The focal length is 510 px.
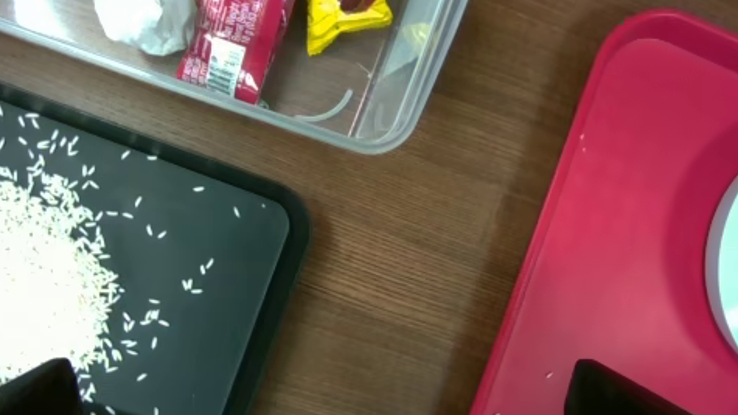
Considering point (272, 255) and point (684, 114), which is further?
point (684, 114)

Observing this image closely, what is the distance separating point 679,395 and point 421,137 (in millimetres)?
245

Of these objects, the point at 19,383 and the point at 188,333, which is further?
the point at 188,333

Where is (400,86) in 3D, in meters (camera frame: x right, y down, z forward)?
(0.014, -0.057, 0.239)

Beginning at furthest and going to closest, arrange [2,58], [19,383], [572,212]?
1. [572,212]
2. [2,58]
3. [19,383]

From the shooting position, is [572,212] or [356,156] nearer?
[356,156]

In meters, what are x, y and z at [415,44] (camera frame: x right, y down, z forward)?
(0.022, -0.079, 0.246)

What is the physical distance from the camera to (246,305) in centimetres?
29.3

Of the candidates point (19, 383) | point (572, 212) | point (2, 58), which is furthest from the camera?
point (572, 212)

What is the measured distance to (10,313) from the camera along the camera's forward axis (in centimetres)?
26.7

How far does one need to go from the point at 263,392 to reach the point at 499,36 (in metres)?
0.264

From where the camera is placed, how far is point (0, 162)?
26.4 centimetres

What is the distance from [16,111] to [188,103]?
95 mm

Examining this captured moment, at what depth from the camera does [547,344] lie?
0.331 m

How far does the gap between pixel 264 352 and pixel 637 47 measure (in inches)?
11.95

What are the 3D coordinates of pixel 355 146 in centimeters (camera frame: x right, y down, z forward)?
(-0.6, -2.5, 21.1)

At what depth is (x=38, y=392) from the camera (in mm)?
78

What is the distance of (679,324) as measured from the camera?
350 mm

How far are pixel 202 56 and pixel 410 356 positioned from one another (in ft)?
0.703

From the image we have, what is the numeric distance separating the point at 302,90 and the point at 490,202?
0.136 meters

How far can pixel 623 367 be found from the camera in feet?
1.124

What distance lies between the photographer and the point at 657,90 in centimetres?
34.2

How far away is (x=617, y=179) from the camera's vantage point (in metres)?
0.338
